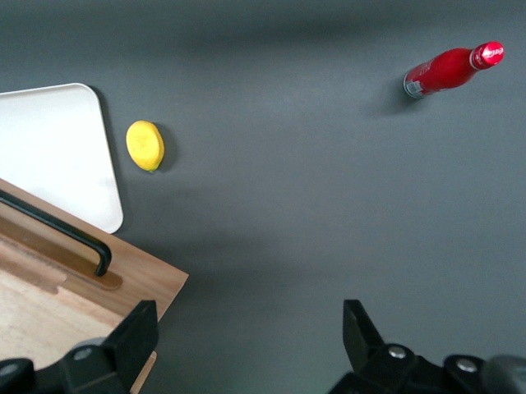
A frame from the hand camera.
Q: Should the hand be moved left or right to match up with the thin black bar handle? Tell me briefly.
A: Confirmed: left.
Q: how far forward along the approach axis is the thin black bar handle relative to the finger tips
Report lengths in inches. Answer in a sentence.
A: That'd be 5.9 in.
